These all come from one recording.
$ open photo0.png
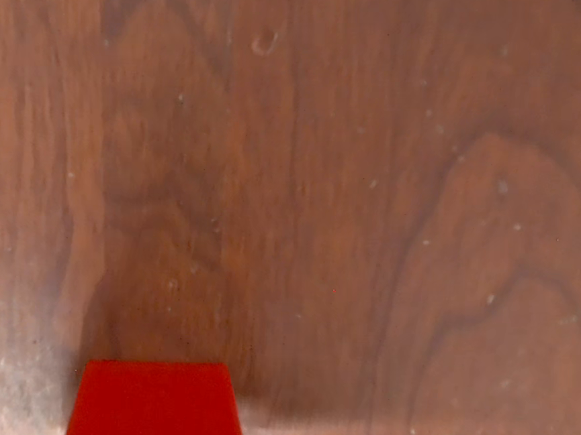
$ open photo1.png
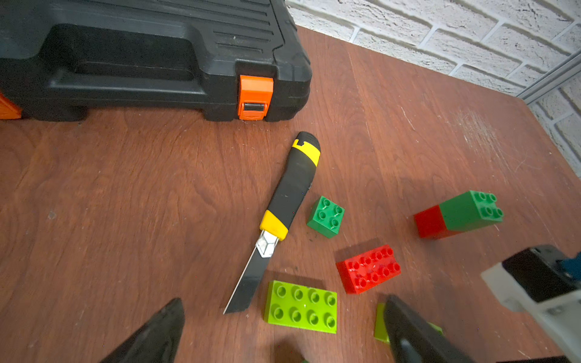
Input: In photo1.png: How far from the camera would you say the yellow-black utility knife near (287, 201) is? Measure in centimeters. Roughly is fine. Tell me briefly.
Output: That's 22 cm.
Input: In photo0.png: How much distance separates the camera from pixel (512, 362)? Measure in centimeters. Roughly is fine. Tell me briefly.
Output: That's 12 cm.
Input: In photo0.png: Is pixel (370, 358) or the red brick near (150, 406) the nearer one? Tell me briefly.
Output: The red brick near (150, 406) is nearer the lens.
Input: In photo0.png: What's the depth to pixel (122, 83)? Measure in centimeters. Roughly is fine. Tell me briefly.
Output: Depth: 8 cm.
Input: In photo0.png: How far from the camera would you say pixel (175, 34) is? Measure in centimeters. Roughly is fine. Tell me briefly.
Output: The depth is 9 cm.
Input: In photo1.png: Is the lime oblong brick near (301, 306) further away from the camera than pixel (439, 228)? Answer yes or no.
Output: no
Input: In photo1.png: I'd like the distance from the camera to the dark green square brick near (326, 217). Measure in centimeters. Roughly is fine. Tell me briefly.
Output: Its depth is about 22 cm.
